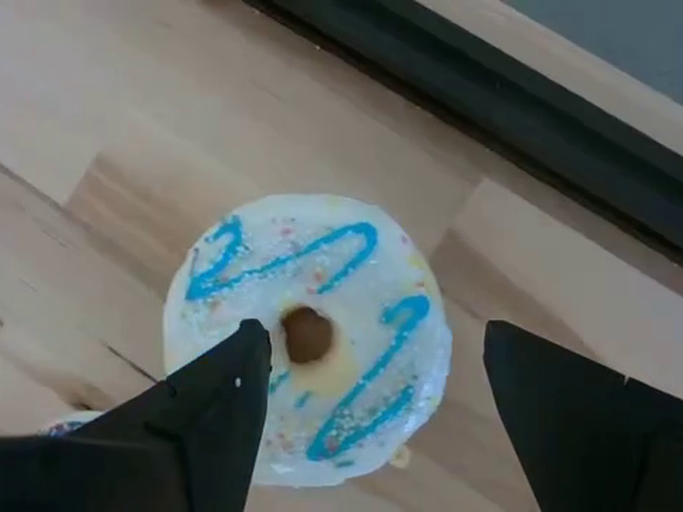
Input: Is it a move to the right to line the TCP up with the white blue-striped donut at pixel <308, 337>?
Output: nope
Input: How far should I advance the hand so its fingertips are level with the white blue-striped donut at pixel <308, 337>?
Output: roughly 16 millimetres
